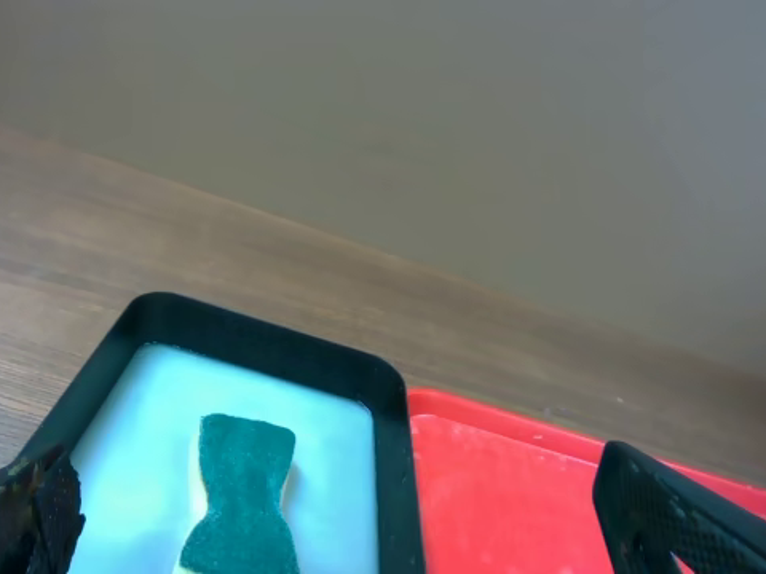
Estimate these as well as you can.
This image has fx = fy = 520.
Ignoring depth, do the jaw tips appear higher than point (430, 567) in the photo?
yep
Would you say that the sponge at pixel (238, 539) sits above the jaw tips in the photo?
nope
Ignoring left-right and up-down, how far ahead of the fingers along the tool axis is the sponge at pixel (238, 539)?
8.7 centimetres
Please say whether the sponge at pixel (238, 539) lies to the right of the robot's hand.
nope
